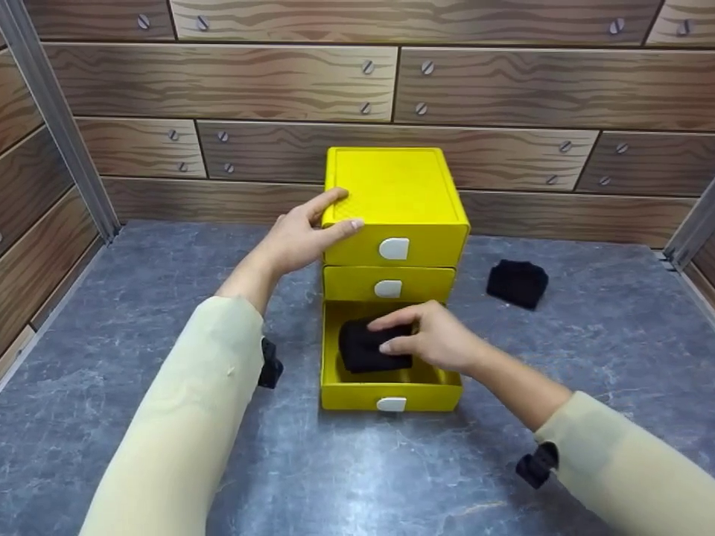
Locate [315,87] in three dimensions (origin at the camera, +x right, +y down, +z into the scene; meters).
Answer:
(-0.070, -0.302, 0.667)

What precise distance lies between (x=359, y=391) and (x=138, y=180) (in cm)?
62.1

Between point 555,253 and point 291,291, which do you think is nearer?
point 291,291

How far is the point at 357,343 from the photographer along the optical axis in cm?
55.3

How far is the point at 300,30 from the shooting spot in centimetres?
60.5

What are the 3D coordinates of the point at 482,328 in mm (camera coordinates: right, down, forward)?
(205, 101, 692)

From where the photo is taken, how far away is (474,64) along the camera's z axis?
64.1 cm

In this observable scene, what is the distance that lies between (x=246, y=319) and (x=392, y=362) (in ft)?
0.770

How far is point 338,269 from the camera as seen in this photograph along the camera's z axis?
0.568 m

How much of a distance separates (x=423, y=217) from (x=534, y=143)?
0.340m

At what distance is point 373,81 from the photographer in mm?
658

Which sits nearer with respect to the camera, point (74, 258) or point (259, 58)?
point (259, 58)

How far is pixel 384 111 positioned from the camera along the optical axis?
2.259 ft

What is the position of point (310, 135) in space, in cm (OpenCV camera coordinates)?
(-8.5, -24.0, 72.4)

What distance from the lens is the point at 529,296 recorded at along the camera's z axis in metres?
0.733

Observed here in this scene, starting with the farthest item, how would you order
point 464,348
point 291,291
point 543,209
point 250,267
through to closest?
point 543,209, point 291,291, point 464,348, point 250,267

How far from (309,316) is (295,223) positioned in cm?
24.0

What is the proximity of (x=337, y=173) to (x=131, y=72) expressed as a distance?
402 mm

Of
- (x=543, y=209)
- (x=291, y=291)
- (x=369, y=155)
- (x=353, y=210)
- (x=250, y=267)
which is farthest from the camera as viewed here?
(x=543, y=209)

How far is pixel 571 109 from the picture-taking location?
0.688m

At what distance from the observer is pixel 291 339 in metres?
0.649

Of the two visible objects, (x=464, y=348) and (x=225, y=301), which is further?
(x=464, y=348)

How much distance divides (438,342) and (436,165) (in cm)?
27.4
